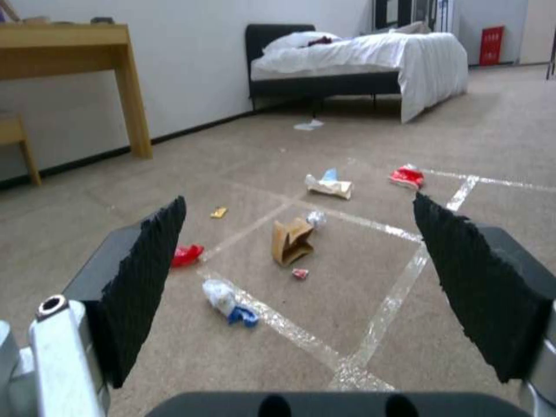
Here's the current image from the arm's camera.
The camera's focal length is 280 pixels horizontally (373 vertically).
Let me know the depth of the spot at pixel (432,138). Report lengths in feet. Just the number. 6.4
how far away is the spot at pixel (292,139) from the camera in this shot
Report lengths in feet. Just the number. 7.7
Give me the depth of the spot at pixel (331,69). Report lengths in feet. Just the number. 9.1
